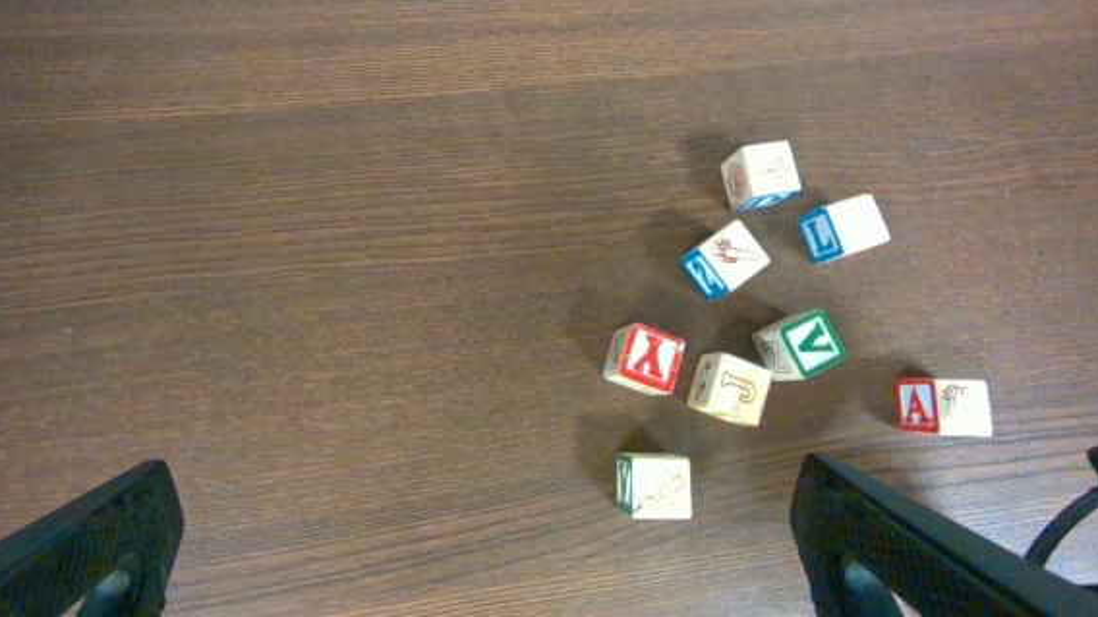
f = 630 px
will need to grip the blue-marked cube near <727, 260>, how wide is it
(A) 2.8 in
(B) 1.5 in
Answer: B
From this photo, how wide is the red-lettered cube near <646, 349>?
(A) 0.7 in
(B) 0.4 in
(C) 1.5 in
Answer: C
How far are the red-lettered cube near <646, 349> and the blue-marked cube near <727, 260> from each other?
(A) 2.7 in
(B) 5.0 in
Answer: A
